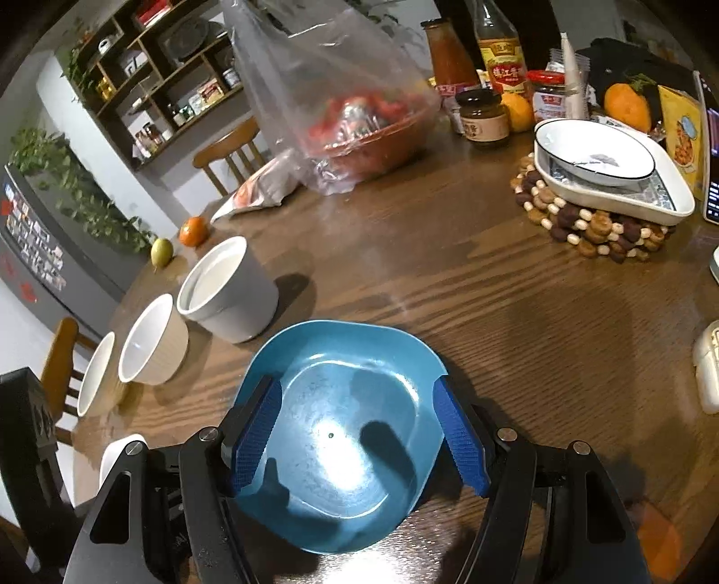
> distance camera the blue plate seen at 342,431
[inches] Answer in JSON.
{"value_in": 5.8}
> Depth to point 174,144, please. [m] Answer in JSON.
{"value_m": 1.041}
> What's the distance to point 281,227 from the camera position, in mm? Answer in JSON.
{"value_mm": 343}
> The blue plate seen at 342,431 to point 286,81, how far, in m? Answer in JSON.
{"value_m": 0.316}
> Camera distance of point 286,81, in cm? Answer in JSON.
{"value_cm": 20.8}
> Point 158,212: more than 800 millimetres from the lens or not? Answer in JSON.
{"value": true}
